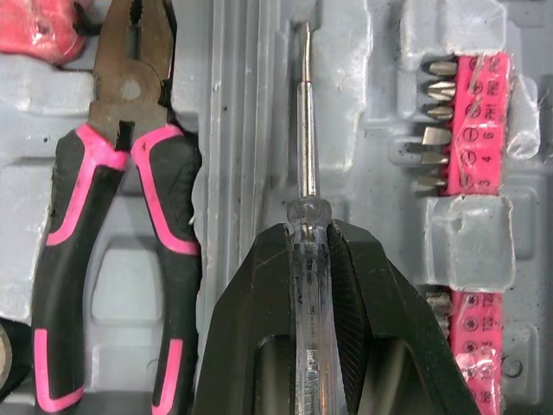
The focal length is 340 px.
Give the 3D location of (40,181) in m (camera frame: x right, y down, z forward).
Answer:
(-0.079, -0.008, 0.112)

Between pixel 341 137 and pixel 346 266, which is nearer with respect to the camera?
pixel 346 266

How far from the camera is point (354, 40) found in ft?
0.362

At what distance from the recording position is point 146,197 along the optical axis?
0.354 ft

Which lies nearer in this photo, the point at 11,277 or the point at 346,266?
the point at 346,266

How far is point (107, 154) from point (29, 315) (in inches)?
2.33

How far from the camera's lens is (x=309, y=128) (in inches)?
4.20

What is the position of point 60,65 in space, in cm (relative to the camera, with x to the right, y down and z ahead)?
(-7.9, -5.1, 12.2)

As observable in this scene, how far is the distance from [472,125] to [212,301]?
3.92 inches

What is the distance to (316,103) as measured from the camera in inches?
4.33

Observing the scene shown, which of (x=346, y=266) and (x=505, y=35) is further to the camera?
(x=505, y=35)

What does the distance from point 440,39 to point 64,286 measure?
0.146 m

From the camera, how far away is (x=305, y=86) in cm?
10.9

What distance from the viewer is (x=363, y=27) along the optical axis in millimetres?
111

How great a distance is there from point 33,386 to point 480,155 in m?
0.166

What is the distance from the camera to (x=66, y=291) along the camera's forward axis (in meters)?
0.111

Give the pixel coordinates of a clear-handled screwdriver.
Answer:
[304, 130]

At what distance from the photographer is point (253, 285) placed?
0.068m
